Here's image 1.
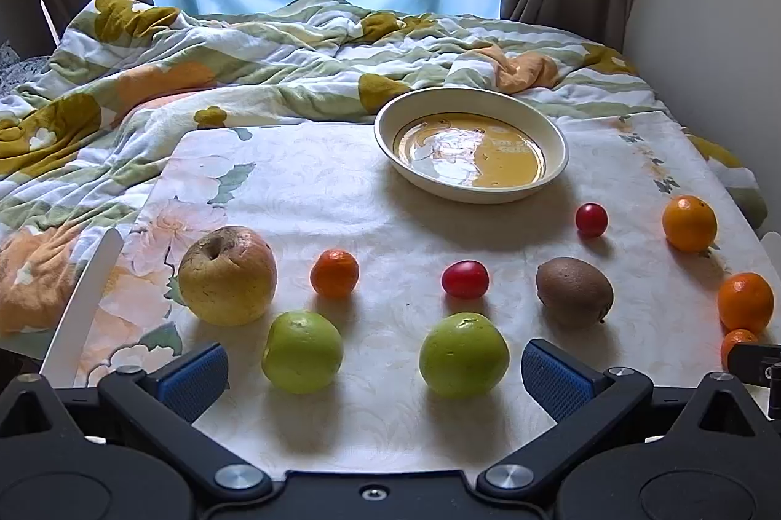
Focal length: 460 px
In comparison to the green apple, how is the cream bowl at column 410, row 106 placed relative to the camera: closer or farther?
farther
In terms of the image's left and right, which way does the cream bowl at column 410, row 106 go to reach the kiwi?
right
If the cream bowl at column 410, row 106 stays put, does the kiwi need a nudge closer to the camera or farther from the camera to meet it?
farther
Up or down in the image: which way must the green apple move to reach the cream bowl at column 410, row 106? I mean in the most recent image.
up
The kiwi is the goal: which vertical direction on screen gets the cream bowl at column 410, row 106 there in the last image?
down
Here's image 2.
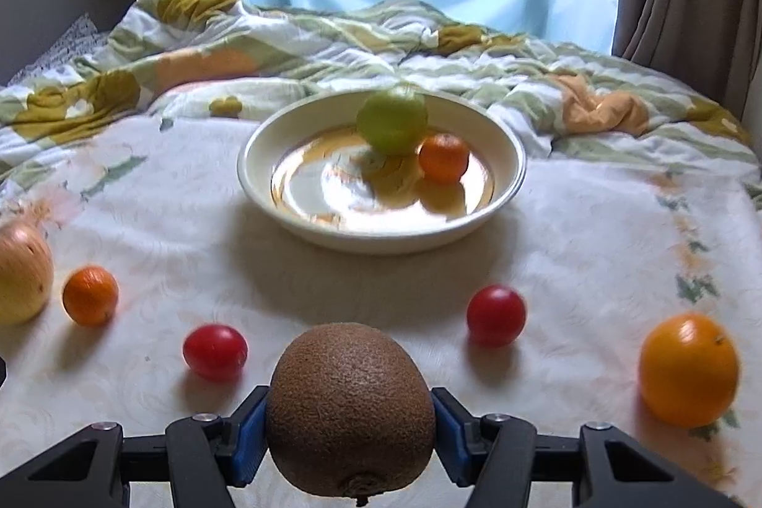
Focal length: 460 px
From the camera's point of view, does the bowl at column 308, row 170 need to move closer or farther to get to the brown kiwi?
closer
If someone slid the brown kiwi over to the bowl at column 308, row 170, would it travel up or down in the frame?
up
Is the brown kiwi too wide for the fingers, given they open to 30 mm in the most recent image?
yes
